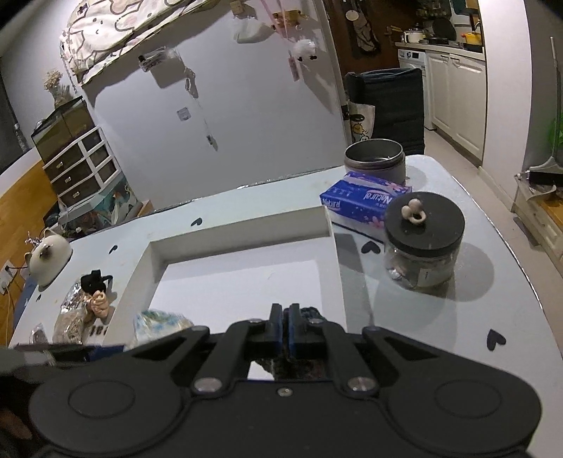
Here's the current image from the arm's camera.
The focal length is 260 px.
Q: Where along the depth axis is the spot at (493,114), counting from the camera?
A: Roughly 44.5 in from the viewpoint.
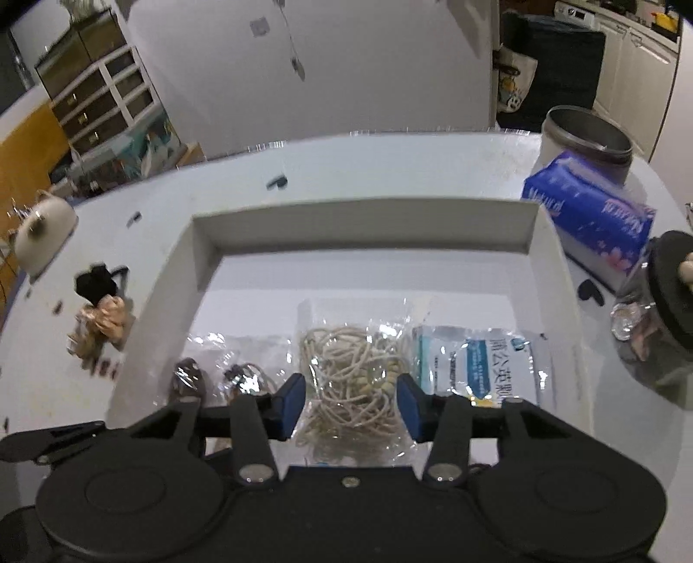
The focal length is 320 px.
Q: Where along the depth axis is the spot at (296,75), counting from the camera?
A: Roughly 33.0 in from the viewpoint.
